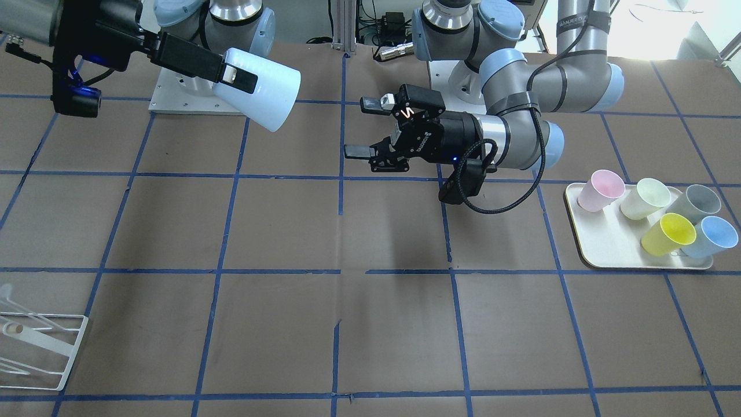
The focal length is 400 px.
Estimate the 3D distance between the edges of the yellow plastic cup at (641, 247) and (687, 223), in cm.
10.1
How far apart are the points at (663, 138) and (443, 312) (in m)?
0.800
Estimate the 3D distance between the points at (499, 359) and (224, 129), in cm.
83.9
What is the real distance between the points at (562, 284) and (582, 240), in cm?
12.6
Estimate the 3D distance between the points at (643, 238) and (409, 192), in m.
0.535
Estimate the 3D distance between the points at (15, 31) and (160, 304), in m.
0.567
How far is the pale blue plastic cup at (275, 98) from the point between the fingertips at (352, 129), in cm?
11.2
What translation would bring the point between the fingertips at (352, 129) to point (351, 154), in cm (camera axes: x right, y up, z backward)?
-0.4, -2.9, -3.4
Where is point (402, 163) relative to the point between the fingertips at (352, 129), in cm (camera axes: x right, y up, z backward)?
7.2, -3.6, -7.2
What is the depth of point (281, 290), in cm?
82.8
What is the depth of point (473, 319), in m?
0.817
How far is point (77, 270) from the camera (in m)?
0.829
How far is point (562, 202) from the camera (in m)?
0.960
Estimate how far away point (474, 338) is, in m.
0.797
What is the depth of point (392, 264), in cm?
86.6
